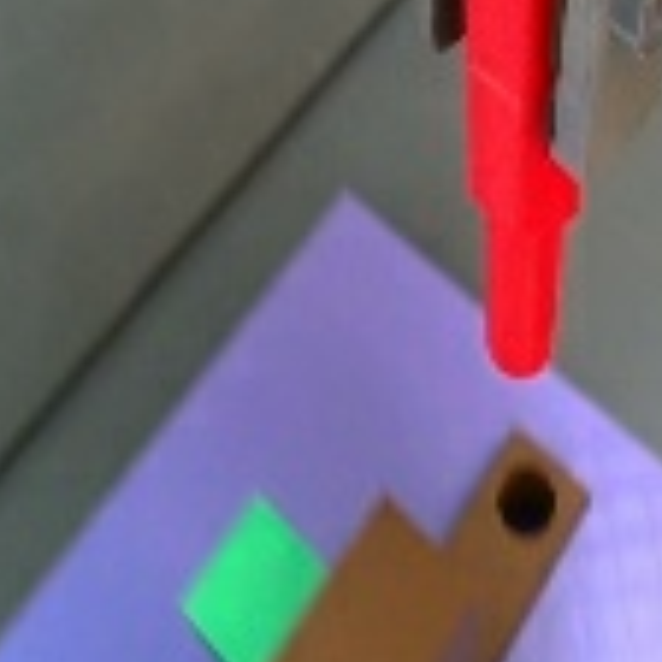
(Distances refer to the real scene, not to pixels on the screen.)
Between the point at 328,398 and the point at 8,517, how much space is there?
144mm

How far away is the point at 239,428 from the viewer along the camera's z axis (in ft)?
1.097

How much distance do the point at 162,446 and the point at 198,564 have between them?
0.036 m

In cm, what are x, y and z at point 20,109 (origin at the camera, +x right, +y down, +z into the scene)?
(-12.4, -6.8, 39.2)

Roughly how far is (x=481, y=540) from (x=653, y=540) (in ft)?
0.188

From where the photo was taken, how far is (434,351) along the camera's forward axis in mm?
334

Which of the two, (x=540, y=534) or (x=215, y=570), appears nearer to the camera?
(x=215, y=570)

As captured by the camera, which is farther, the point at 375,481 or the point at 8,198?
the point at 8,198

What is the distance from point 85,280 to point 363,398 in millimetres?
142

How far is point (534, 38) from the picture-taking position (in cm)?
13.6

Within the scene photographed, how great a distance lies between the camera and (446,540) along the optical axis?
296mm

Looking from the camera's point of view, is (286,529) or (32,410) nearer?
(286,529)

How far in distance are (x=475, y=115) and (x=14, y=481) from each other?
0.295 meters

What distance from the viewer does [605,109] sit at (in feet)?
0.443

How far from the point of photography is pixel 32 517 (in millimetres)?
393

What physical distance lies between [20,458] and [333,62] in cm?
19.9

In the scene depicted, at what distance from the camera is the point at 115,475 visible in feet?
1.295

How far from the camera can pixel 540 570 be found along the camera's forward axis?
0.289 meters

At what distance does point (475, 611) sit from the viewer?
0.752 ft

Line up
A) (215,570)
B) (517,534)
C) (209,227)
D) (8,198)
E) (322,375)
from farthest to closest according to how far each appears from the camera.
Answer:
1. (209,227)
2. (8,198)
3. (322,375)
4. (517,534)
5. (215,570)

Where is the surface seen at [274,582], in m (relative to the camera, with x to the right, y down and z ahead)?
(-0.014, 0.049, 0.253)

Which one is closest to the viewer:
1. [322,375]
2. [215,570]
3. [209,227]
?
[215,570]

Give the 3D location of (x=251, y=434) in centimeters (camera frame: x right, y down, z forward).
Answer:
(-2.6, 2.6, 33.3)
